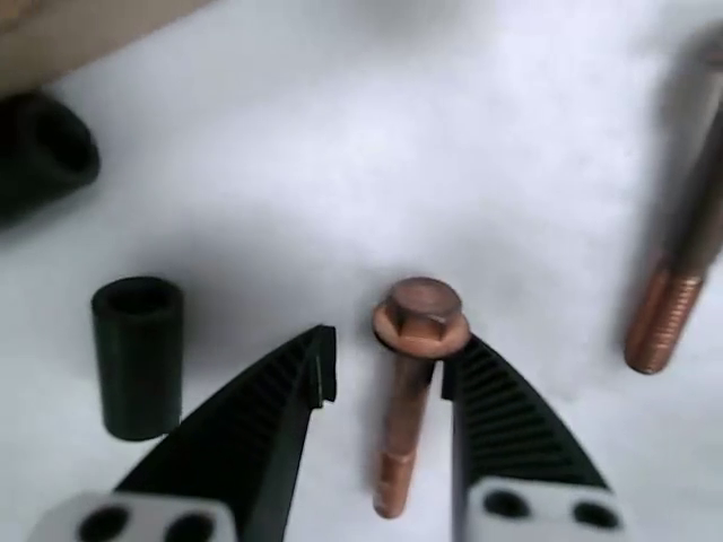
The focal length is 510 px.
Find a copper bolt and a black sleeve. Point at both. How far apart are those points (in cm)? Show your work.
Copper bolt: pixel (409, 384), depth ≈ 11.5 cm
Black sleeve: pixel (139, 355), depth ≈ 10.7 cm
Offset in the image plane ≈ 5.8 cm
Depth offset = 11.5 − 10.7 = 0.8 cm
Total distance = √(offset in the image plane² + depth offset²) = √(5.8² + 0.8²) = 5.9 cm
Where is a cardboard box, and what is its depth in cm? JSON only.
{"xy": [69, 29], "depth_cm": 8.5}
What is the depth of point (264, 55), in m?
0.093
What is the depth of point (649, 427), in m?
0.134
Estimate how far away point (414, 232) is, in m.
0.109
